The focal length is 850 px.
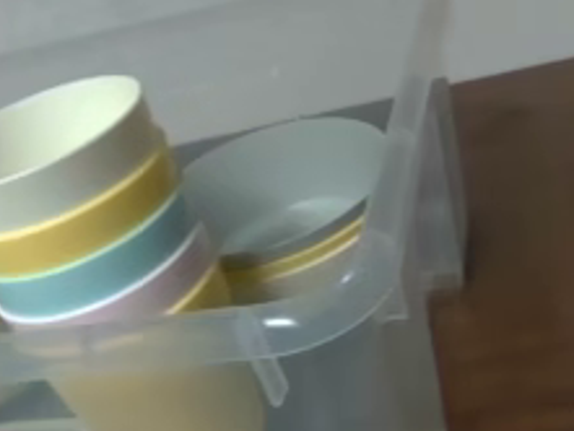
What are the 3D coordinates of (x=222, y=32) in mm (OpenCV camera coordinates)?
(-32, -95, 442)

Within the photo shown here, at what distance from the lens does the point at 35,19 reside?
0.626 metres

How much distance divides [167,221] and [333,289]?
9.0 centimetres

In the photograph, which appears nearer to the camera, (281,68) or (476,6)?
(281,68)

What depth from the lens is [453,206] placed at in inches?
15.71

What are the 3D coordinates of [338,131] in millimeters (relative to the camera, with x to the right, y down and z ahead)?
(28, -43, 430)

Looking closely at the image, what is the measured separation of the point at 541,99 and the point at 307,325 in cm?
40.1

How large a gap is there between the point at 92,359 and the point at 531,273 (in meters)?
0.244

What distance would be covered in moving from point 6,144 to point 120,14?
33.2cm

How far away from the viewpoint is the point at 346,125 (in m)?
0.426

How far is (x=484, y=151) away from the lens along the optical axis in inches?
20.00

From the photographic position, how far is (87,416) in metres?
0.232

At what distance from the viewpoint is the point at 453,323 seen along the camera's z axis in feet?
1.250

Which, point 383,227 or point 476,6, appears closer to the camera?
point 383,227

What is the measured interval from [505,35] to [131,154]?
1.259 ft

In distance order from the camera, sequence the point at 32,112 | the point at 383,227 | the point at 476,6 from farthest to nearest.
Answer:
the point at 476,6
the point at 32,112
the point at 383,227

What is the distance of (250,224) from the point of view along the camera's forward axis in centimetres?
44.9

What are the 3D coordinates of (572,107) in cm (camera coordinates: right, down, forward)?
(18.1, -6.8, 51.6)

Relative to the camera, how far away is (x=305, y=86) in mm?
445

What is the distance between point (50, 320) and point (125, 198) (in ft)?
0.151

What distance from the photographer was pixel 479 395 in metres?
0.337

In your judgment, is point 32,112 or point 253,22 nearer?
point 32,112

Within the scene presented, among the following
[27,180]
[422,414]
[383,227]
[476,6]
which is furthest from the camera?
[476,6]
